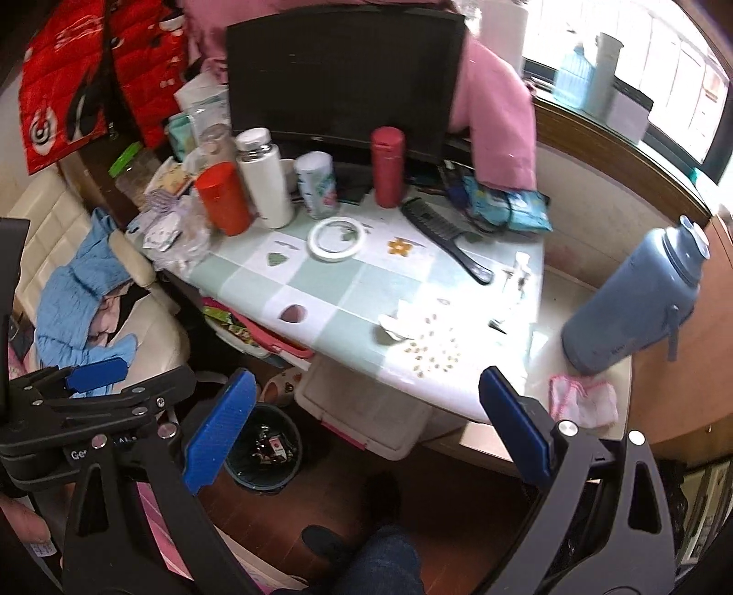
Relative to the camera, the spot at x=356, y=86 sits at a depth of 0.414 m.
The depth at the spot at x=450, y=368 is 0.358 m.
Along the camera's viewing axis, the spot at x=140, y=337 is 0.671 m out.
The spot at x=407, y=256 lies at roughly 0.477 m from the camera.
Looking at the spot at x=422, y=499 and the spot at x=401, y=198, the camera sits closer to the spot at x=401, y=198.
